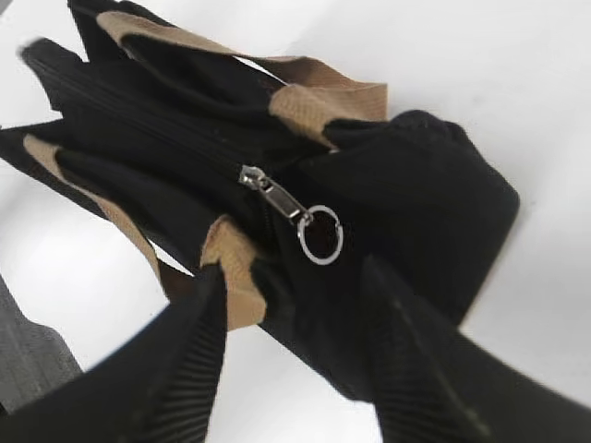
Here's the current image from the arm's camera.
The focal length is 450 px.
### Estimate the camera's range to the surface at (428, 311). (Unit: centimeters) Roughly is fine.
Looks like 9 cm.

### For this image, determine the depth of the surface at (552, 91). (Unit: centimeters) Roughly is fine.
Roughly 29 cm.

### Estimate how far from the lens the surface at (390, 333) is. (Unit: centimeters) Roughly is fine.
Around 9 cm.

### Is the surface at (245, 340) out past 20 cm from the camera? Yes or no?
Yes

